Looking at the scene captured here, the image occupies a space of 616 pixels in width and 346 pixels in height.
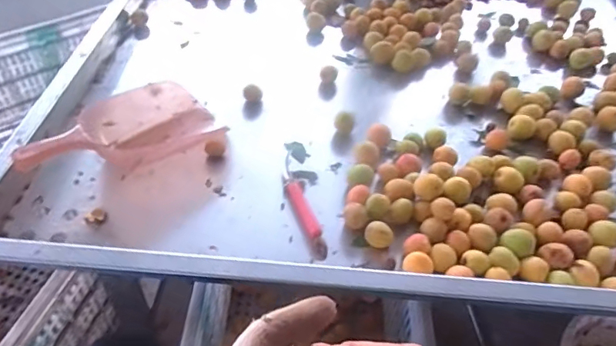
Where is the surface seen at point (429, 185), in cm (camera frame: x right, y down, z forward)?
(16.8, 1.8, 66.1)

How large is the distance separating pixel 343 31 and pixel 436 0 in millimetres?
295

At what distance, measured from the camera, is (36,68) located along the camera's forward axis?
4.168 feet

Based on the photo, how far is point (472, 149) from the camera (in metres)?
0.811

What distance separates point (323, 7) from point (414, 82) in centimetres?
28.6

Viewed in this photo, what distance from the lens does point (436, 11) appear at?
3.533 ft

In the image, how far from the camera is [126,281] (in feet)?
2.589

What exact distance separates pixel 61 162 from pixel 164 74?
0.275m

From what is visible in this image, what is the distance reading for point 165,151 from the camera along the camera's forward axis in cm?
73.9

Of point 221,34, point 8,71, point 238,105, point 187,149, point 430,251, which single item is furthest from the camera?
point 8,71

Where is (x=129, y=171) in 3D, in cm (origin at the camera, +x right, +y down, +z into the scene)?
(-26.7, -0.2, 71.3)

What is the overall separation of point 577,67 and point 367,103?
1.493 ft

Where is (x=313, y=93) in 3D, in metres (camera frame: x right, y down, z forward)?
(0.011, -0.152, 0.911)

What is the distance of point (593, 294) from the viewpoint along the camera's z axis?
0.544 metres

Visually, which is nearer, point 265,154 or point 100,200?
point 100,200

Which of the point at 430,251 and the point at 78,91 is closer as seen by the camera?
the point at 430,251

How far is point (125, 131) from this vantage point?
0.759m

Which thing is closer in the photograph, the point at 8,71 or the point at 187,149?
the point at 187,149

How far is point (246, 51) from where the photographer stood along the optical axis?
98.3 cm

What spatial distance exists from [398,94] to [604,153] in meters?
0.370

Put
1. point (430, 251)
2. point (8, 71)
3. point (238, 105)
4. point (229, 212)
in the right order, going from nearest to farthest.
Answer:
point (430, 251) < point (229, 212) < point (238, 105) < point (8, 71)

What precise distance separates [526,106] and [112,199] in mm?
696

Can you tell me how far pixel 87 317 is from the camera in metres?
0.852
